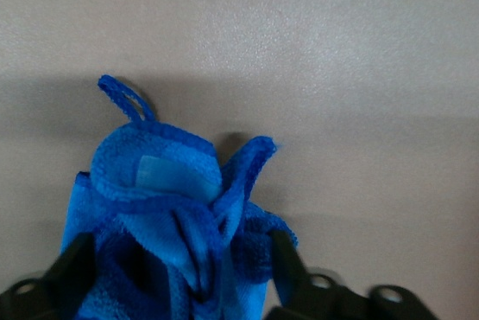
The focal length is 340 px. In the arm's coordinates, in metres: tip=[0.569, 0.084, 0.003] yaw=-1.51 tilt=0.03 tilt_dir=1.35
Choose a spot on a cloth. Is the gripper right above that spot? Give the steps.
Cloth: pixel (176, 230)
Where the gripper would land: (182, 240)
Offset right in the picture: about 0.003 m
Offset up in the picture: about 0.026 m
Picture right, in the arm's axes = (cos(yaw), sin(yaw)) = (cos(-1.51), sin(-1.51)) = (0.061, -0.998)
Picture up, in the arm's axes = (-sin(yaw), cos(yaw)) = (0.998, 0.061)
Move = offset right * picture right + offset up * picture up = 0.003 * (0.061, -0.998) + 0.026 * (0.998, 0.061) = (0.026, -0.001) m
Target = tip + move = (0.569, 0.084) + (0.026, -0.001) = (0.595, 0.083) m
Length of the move = sqrt(0.026^2 + (-0.001)^2) = 0.026 m
Lined up (within 0.02 m)? 0.026 >= 0.02, so no
